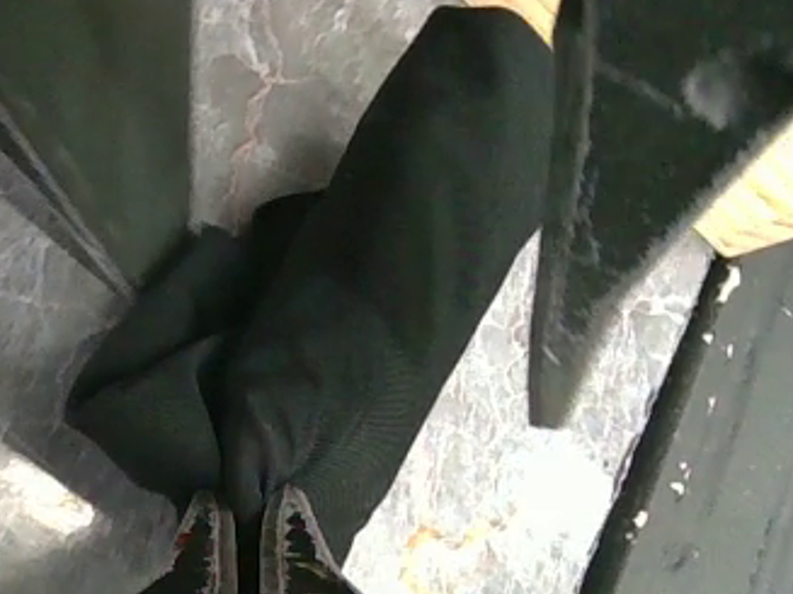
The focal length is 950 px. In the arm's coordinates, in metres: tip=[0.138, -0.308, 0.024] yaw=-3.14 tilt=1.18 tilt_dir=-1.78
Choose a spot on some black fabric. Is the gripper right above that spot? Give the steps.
Black fabric: pixel (287, 355)
Where the gripper would land: (215, 525)
Error right in the picture ≈ -0.001 m
Error up in the picture ≈ 0.023 m
Picture right, in the arm's axes = (cos(yaw), sin(yaw)) = (cos(-3.14), sin(-3.14)) = (-1.000, -0.002)
Picture up, in the arm's axes = (-sin(yaw), cos(yaw)) = (0.002, -1.000)
Move = error right × picture right + error up × picture up = -0.001 × (-1.000, -0.002) + 0.023 × (0.002, -1.000) = (0.001, -0.023) m
Target = tip + move = (0.138, -0.308) + (0.001, -0.023) = (0.139, -0.331) m
Length of the move = √(0.001² + (-0.023)²) = 0.023 m
Lined up (within 0.02 m)? 0.023 ≥ 0.02, so no
